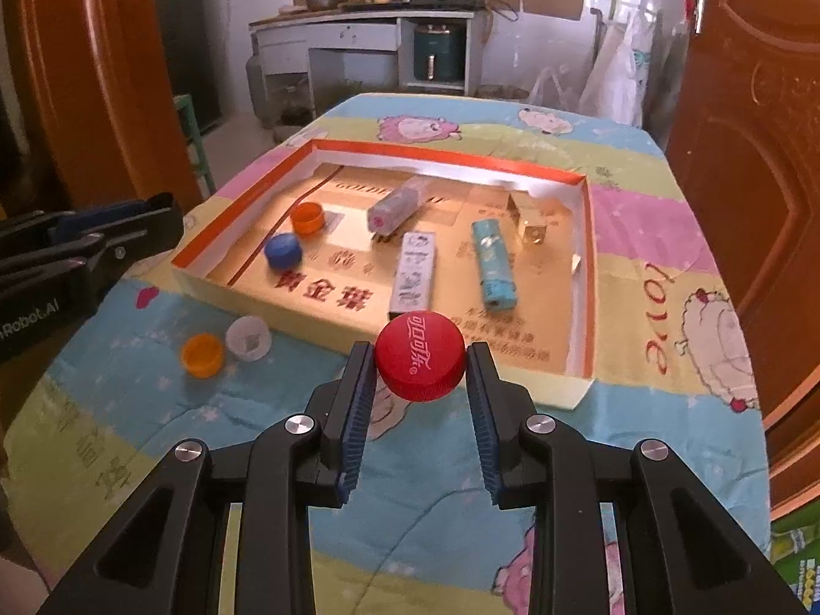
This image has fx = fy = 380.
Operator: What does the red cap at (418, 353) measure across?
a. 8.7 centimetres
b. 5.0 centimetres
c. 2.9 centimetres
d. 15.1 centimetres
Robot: c. 2.9 centimetres
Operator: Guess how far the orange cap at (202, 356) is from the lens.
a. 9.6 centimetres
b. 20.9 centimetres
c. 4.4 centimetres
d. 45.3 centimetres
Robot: b. 20.9 centimetres
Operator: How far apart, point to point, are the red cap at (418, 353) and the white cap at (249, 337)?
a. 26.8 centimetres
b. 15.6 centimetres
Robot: b. 15.6 centimetres
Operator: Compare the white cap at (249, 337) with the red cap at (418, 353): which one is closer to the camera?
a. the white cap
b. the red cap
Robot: b. the red cap
